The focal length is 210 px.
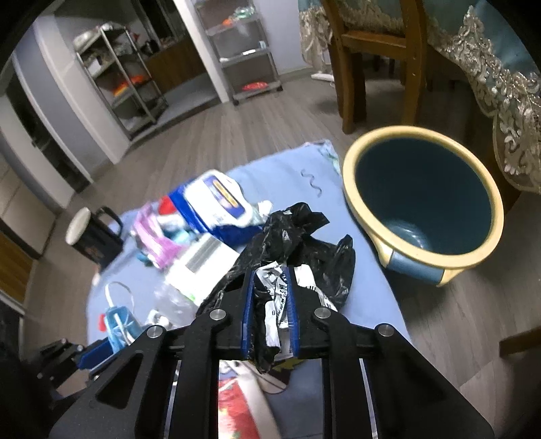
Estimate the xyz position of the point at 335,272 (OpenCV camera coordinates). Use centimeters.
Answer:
(4.5, 3.4, 13.9)

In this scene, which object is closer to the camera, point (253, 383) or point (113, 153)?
point (253, 383)

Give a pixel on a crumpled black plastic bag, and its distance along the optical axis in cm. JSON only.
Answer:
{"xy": [290, 239], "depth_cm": 12.9}

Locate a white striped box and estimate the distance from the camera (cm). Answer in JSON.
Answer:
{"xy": [200, 266], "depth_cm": 19.8}

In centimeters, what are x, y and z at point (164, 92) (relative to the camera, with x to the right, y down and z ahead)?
(-165.9, -204.1, 245.2)

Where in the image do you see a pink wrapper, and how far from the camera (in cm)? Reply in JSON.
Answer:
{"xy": [156, 239], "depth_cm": 23.5}

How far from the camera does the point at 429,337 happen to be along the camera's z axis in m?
0.292

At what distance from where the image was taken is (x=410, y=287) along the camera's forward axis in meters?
0.370

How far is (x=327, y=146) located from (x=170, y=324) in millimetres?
429

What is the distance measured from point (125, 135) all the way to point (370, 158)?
2238 mm

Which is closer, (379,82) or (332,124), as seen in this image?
(332,124)

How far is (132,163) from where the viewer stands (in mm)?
1250

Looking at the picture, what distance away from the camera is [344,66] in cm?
51.6

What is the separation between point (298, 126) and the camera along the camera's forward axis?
840mm

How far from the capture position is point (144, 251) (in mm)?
234

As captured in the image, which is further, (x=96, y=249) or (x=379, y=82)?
(x=379, y=82)

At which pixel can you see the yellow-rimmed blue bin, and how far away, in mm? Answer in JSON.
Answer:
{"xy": [422, 199], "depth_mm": 362}

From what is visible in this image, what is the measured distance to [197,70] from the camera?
2.342 m

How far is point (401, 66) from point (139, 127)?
2.347 meters

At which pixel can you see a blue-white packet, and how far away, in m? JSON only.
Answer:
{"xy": [216, 202], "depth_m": 0.275}

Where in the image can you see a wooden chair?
(378,50)

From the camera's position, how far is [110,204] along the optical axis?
1.019m

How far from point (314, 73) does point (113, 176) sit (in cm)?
174.7
